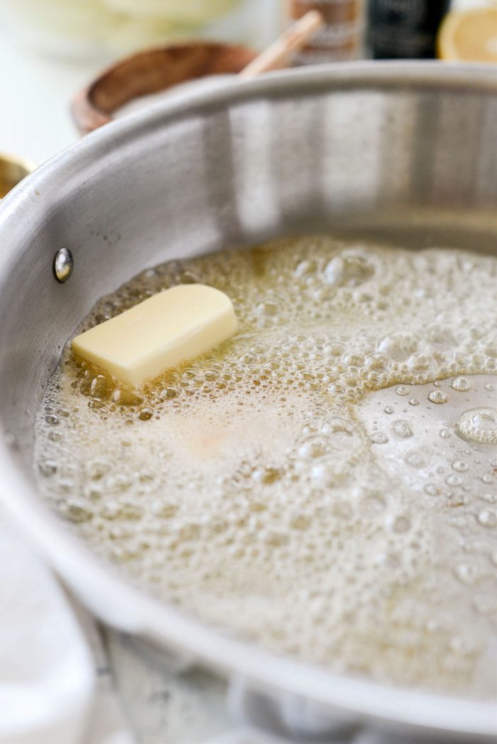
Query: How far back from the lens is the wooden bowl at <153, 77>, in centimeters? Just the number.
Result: 54.9
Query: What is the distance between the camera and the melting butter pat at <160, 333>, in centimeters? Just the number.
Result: 42.4
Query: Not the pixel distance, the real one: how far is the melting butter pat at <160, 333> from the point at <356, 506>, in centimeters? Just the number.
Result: 9.0
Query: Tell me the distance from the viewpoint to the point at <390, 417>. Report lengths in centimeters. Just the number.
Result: 42.2
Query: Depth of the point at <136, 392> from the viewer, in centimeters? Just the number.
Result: 41.6
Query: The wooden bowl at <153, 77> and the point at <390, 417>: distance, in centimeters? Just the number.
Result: 21.1
